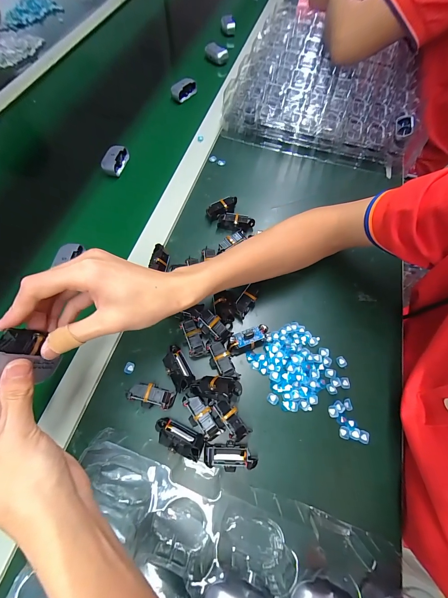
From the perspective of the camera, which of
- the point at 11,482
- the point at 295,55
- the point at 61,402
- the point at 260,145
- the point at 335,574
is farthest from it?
the point at 295,55

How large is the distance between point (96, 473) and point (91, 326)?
15.9 centimetres

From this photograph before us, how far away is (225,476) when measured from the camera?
10.51 inches

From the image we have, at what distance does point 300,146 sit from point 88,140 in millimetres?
591

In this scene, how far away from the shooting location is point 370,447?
282mm

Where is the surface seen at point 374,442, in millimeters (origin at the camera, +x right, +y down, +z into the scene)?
(165, 156, 284)

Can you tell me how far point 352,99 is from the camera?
488 mm

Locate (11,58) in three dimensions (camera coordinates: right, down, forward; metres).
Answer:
(-0.490, -0.553, 0.597)

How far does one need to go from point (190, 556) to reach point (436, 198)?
0.390m

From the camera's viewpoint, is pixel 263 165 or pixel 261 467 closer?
pixel 261 467

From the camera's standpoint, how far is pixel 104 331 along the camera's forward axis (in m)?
0.221

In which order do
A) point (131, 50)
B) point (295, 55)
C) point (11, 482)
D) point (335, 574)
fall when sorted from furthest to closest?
point (131, 50) → point (295, 55) → point (335, 574) → point (11, 482)

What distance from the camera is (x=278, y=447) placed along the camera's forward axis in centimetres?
28.2

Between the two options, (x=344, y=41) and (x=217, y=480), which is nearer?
(x=217, y=480)

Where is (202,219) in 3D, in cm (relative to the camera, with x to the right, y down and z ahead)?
(-3.4, -12.8, 41.9)

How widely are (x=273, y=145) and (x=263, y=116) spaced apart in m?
0.050

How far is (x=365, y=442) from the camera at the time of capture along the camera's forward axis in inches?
11.08

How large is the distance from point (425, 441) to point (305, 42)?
782 mm

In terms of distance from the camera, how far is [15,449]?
17.7 centimetres

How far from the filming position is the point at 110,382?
30.8cm

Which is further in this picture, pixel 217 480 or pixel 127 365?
pixel 127 365

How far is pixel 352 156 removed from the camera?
46.0 cm

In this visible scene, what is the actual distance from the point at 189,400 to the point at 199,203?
0.310 m
